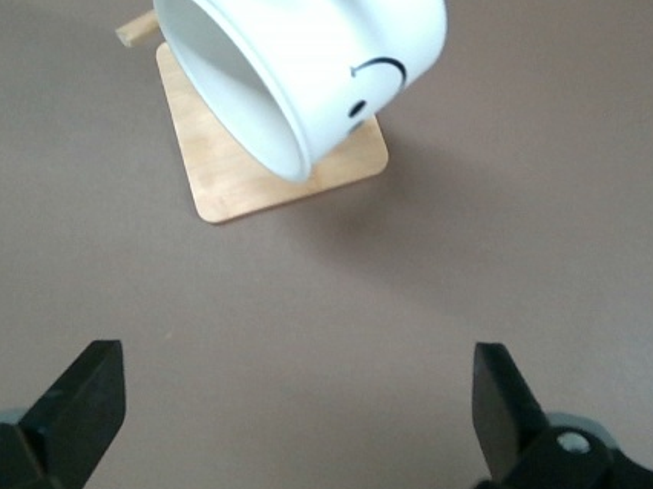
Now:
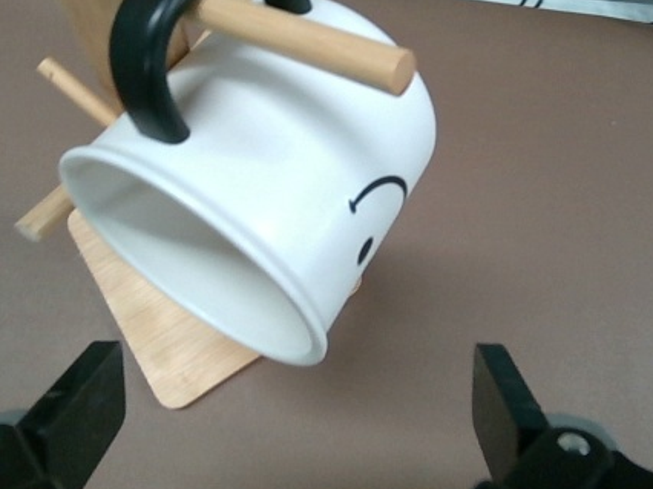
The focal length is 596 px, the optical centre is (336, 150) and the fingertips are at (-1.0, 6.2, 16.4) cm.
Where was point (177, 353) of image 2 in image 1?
[220, 179]
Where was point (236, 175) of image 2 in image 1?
[272, 26]
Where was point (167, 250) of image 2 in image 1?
[219, 77]
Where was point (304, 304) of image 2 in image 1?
[298, 132]
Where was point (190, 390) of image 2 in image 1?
[224, 211]
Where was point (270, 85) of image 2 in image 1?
out of view
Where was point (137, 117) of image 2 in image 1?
out of view
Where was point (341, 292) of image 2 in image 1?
[329, 133]
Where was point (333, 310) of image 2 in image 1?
[320, 145]
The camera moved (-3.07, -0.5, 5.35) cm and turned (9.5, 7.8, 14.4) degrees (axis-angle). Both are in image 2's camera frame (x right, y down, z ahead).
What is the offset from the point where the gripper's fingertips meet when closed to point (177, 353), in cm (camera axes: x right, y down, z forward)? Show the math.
In image 1: (220, 179)
Lens distortion: small
Corrected for the turn = (220, 179) rotated by (-9.5, -7.8, -14.4) degrees = (154, 323)
Parallax in y = 323 - 353 = -30 px
Pixels from centre = 323 - 150 = 173 px
Depth = (focal length · move down - pixels from centre · move ahead) / parallax = (596 · (-0.5) - 173 · 5.35) / (-30) = (-298 - 925.55) / (-30) = -1223.55 / (-30) = 40.8 cm
Right of the camera = (x - centre x) · depth / focal length = (177 - 336) · 40.8 / 596 = -10.9 cm
Down from the camera = (y - centre y) · depth / focal length = (353 - 150) · 40.8 / 596 = 13.9 cm
Offset = (right, down, depth) - fingertips = (-10.9, 13.9, 40.8) - (-1.0, 6.2, 16.4) = (-9.9, 7.7, 24.4) cm
Would the fingertips close on that exact spot? no
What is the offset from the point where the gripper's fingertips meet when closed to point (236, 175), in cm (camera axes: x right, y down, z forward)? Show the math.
In image 1: (272, 26)
Lens distortion: small
Corrected for the turn = (272, 26) rotated by (-9.5, -7.8, -14.4) degrees = (174, 154)
Parallax in x = 174 - 236 = -62 px
Pixels from centre = 174 - 336 = -162 px
Depth = (focal length · move right - pixels from centre · move ahead) / parallax = (596 · (-3.07) - (-162) · 5.35) / (-62) = (-1829.72 - (-866.7)) / (-62) = -963.02 / (-62) = 15.5 cm
Right of the camera = (x - centre x) · depth / focal length = (236 - 336) · 15.5 / 596 = -2.6 cm
Down from the camera = (y - centre y) · depth / focal length = (175 - 150) · 15.5 / 596 = 0.7 cm
Offset = (right, down, depth) - fingertips = (-2.6, 0.7, 15.5) - (-1.0, 6.2, 16.4) = (-1.6, -5.5, -0.9) cm
Would the fingertips close on that exact spot? no
